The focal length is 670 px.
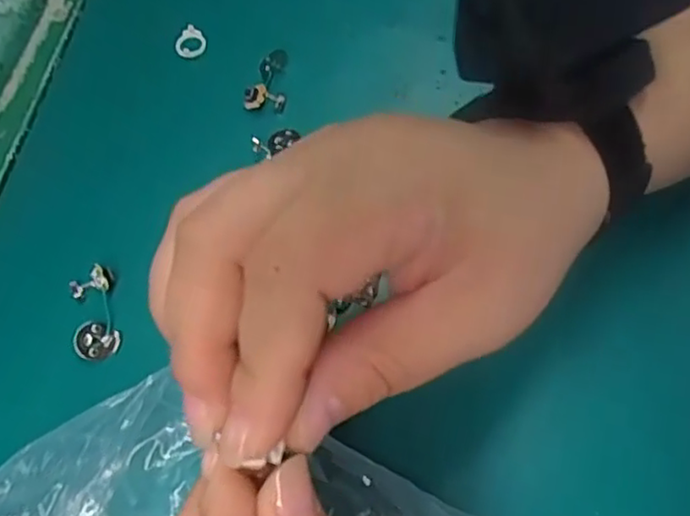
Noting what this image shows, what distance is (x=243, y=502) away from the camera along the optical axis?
0.474 feet

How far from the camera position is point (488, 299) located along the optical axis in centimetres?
16.6

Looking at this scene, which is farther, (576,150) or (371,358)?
(576,150)

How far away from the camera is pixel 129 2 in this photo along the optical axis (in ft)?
1.10

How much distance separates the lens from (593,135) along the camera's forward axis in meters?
0.19

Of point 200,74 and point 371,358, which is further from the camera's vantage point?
point 200,74

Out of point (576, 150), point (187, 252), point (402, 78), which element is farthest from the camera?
point (402, 78)

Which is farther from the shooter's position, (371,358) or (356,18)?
(356,18)

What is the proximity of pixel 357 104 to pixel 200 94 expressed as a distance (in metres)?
0.07

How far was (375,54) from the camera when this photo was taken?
327mm

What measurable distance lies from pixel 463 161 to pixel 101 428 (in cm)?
14.2

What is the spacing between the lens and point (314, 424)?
0.500 ft

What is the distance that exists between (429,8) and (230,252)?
0.23 m

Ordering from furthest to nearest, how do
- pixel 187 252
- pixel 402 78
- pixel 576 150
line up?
pixel 402 78 → pixel 576 150 → pixel 187 252

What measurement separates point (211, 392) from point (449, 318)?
0.193ft

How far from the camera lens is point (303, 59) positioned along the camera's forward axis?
32.5 cm

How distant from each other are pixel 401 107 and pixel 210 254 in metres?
0.18

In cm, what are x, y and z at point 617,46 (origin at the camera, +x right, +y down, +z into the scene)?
(7.5, -5.8, 18.3)

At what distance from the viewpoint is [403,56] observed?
0.33 meters

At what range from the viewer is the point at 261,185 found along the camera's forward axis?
0.514ft

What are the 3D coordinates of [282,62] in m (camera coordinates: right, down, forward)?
(-0.029, -0.093, 0.318)

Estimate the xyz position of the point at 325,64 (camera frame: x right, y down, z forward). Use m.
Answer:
(-0.009, -0.094, 0.325)

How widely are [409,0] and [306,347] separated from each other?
0.821ft
